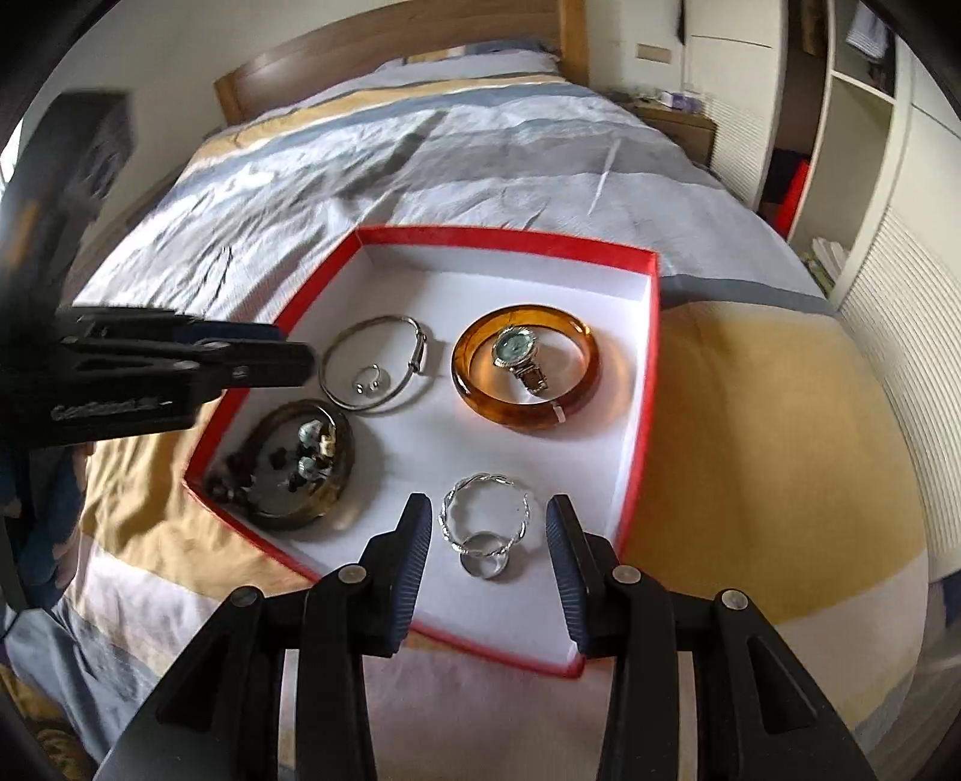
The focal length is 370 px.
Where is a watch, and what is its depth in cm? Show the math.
Pixel: (515, 345)
Edge pixels: (496, 366), (535, 358)
Size in pixels = sqrt((535 - 496)**2 + (366 - 358)**2) = 40 px
Actual size ~ 2.0 cm
Depth = focal length * actual size / size in pixels = 370 * 2.0 / 40 = 18.5 cm
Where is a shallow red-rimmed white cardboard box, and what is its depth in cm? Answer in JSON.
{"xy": [445, 277], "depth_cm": 23.9}
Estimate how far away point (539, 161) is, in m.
0.34
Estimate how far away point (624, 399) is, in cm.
17.5
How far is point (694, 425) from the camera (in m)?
0.15
